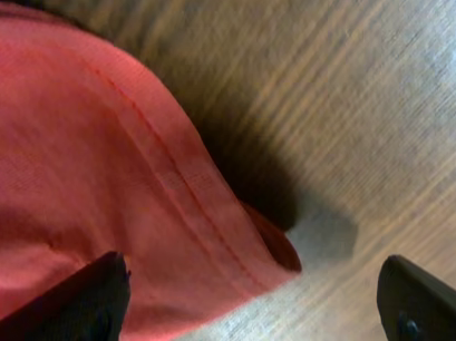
**Question:** How far is the red fabric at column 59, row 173 laterally from where the fingertips are?
**Answer:** 4.8 centimetres to the left

**Question:** What's the forward offset of the red fabric from the fingertips along the tool axis?
**Answer:** about 0.7 centimetres

**Question:** Up or down, and how much, to bring the fingers in line with the red fabric in the wrist camera picture?
**Answer:** 2.6 centimetres up

